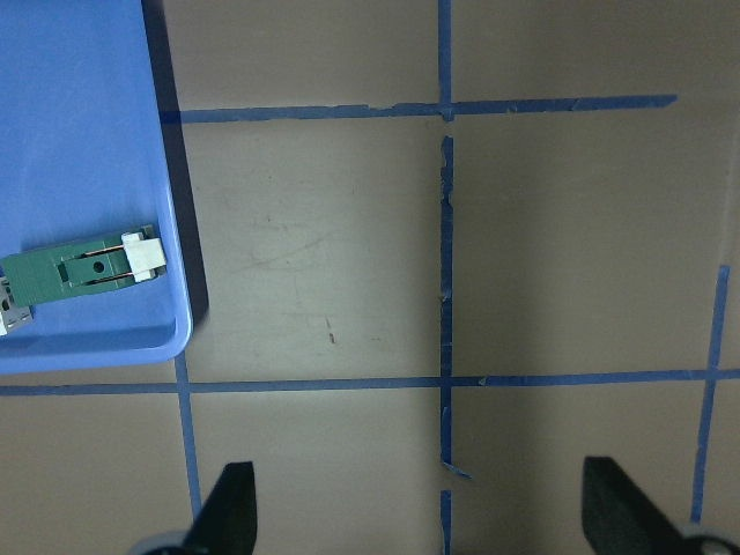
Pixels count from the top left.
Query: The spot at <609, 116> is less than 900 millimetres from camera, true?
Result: Yes.
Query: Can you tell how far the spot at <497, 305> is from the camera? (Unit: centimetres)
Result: 47.0 centimetres.
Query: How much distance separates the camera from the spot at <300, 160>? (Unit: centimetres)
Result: 44.3 centimetres.
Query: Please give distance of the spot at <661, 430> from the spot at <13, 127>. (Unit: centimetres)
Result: 62.7 centimetres.
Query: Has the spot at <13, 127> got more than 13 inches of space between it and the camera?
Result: Yes.
